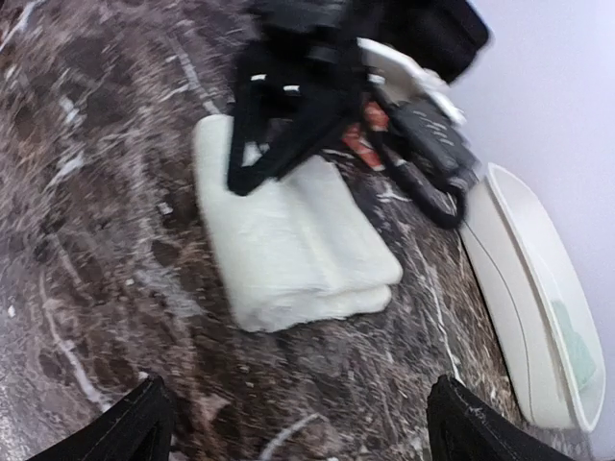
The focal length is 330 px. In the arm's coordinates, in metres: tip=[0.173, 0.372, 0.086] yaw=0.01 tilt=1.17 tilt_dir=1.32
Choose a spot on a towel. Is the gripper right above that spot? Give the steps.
Towel: at (302, 258)
Where the gripper would land: (224, 413)
Offset right in the image ≈ 0.016 m
Offset up in the image ≈ 0.070 m
Image right, in the arm's axes = (cos(yaw), sin(yaw)) = (cos(0.01), sin(0.01)) = (1.000, 0.010)
Image up, in the arm's axes = (-sin(yaw), cos(yaw)) = (-0.010, 1.000)
Move = offset right · image right + offset up · image up = 0.016 · (1.000, 0.010) + 0.070 · (-0.010, 1.000) = (0.015, 0.070) m
New position = tip + move = (0.173, 0.372) + (0.015, 0.070) = (0.188, 0.442) m
Distance to move = √(0.015² + 0.070²) = 0.072 m
Lined up (within 0.02 m)? 0.072 ≥ 0.02, so no
